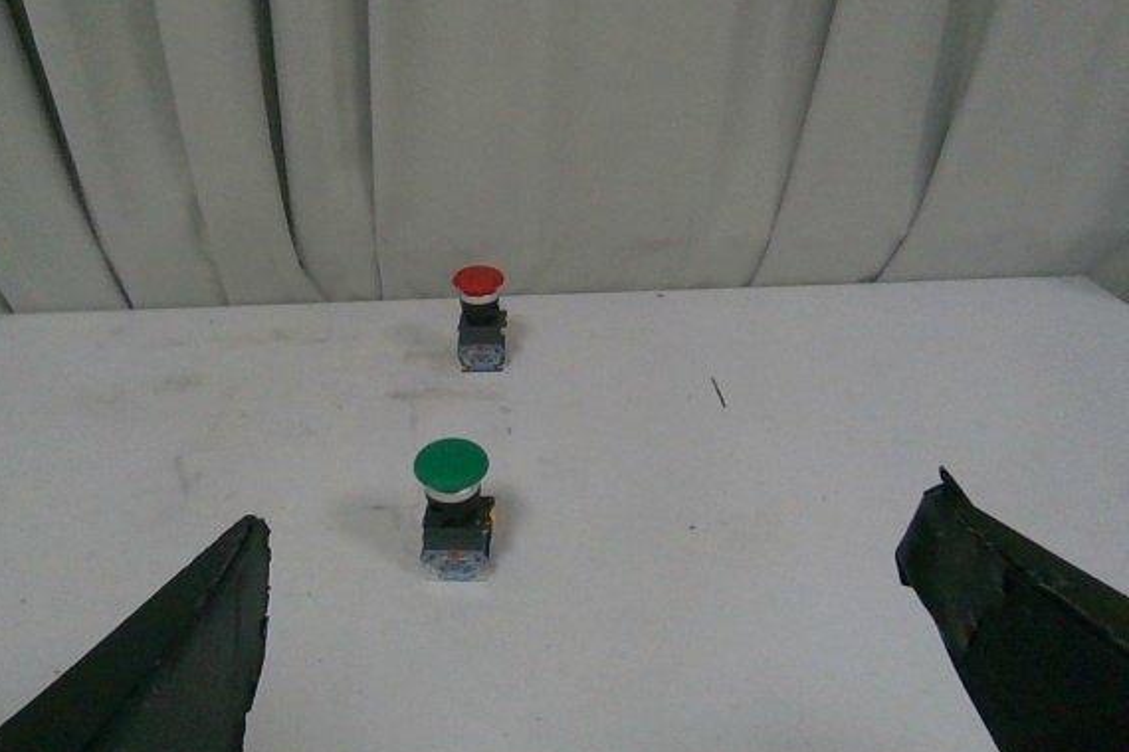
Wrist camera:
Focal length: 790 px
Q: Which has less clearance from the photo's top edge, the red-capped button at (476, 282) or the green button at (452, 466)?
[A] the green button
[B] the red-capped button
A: B
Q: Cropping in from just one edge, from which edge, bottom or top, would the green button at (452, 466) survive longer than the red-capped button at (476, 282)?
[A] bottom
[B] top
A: B
